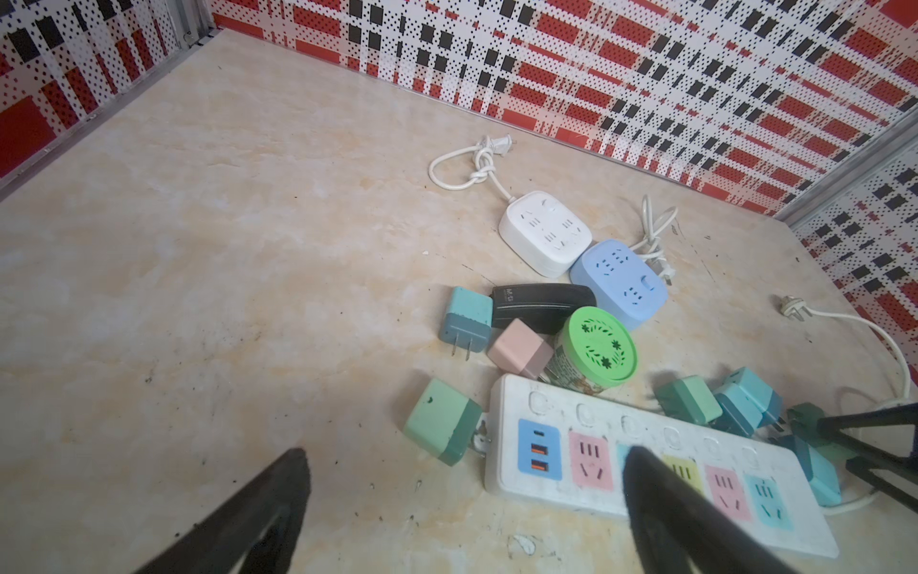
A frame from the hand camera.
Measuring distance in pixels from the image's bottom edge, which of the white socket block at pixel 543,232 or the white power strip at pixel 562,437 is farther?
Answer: The white socket block
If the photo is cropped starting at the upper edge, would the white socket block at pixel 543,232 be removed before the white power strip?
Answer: Yes
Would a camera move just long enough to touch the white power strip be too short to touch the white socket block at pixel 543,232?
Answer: Yes
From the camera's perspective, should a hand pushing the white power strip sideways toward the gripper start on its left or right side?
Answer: Right
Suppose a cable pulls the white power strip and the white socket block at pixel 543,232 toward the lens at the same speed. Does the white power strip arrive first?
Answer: Yes
